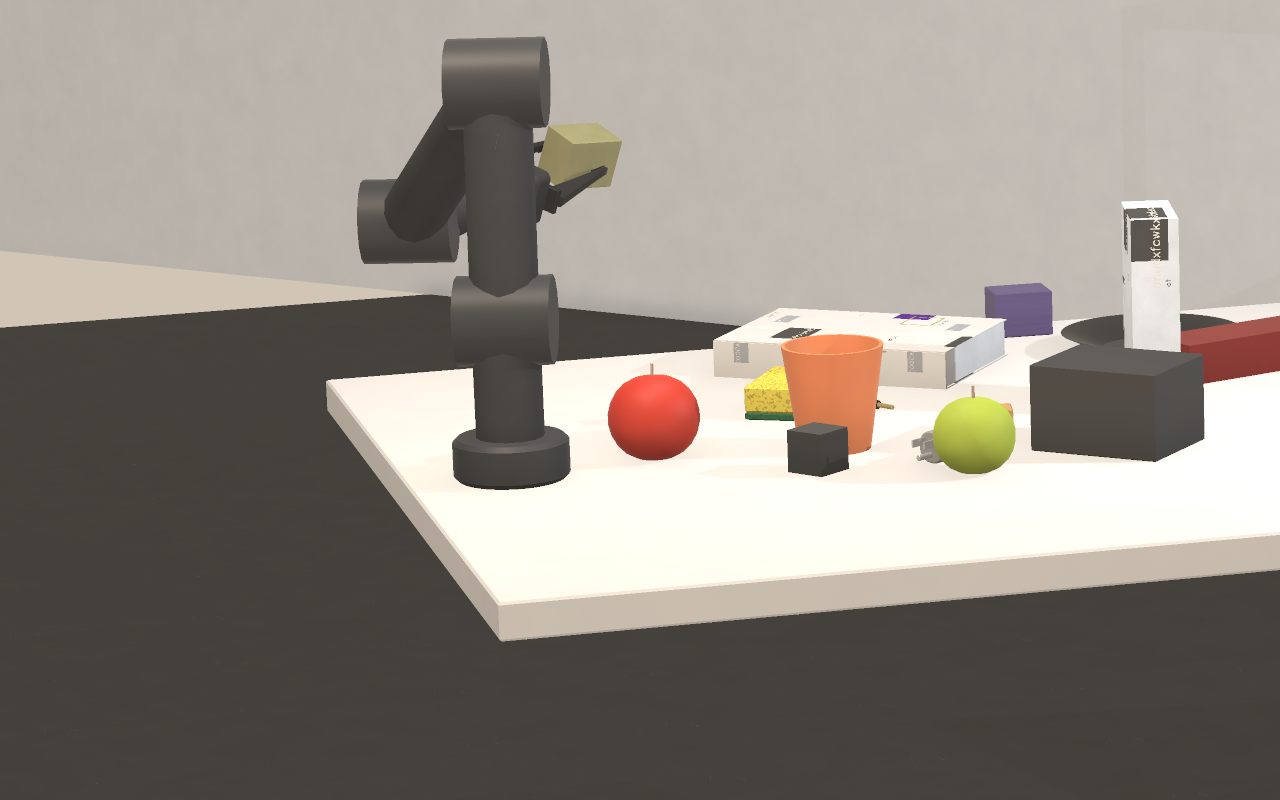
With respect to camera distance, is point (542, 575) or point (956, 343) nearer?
point (542, 575)

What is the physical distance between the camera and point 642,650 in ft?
21.353

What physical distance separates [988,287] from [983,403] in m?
0.587

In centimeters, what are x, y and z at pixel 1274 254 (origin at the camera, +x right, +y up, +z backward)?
(99.4, 22.8, -793.1)

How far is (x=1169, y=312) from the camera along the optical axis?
4245 mm

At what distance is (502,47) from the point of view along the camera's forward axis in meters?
4.055

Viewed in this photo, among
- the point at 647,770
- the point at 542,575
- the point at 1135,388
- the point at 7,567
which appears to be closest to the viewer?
the point at 542,575

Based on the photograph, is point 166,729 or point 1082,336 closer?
point 1082,336

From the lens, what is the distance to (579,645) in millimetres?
6545

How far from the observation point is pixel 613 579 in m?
3.787

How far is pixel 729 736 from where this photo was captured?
6.099 metres

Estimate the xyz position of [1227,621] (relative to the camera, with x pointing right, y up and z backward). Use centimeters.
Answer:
(75.8, -28.6, -653.5)

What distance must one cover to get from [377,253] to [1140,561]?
85.0 cm

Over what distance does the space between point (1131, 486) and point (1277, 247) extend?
3967 mm

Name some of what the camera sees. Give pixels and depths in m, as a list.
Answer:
- cup [835, 383]: 4.144 m
- box [1117, 402]: 4.105 m

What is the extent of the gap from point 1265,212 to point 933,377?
11.823 ft

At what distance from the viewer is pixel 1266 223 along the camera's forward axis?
792.9 centimetres

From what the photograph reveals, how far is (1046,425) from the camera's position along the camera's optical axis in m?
4.144
